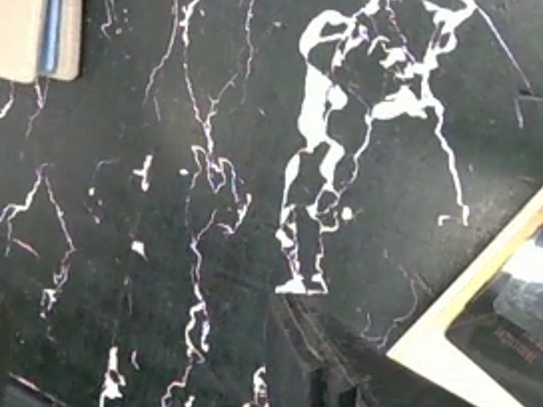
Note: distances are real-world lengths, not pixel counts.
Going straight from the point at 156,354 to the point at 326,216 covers 10.7 centimeters.
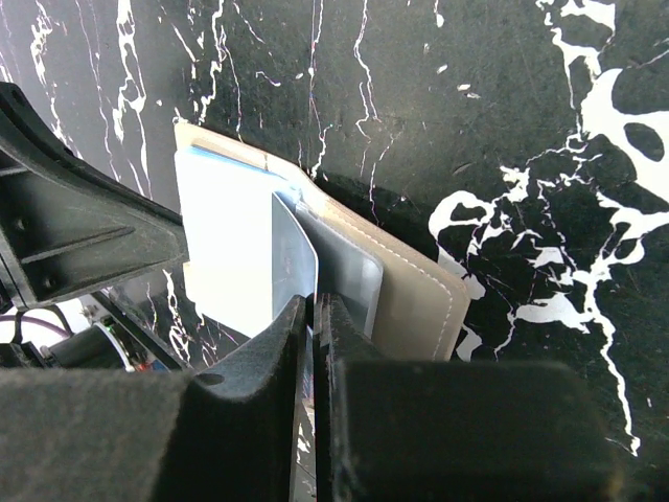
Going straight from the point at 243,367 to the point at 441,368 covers 5.3 centimeters.
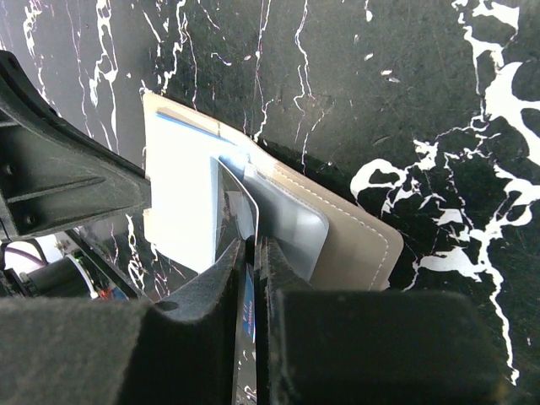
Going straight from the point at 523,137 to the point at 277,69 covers 8.5 centimeters.
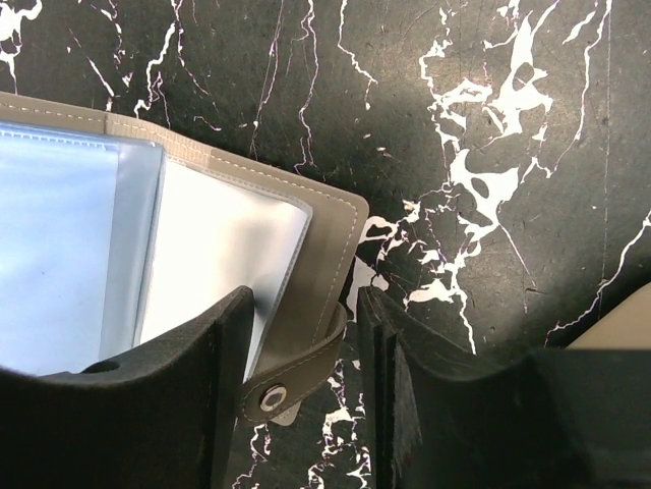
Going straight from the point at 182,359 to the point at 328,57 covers 12.8 centimeters.
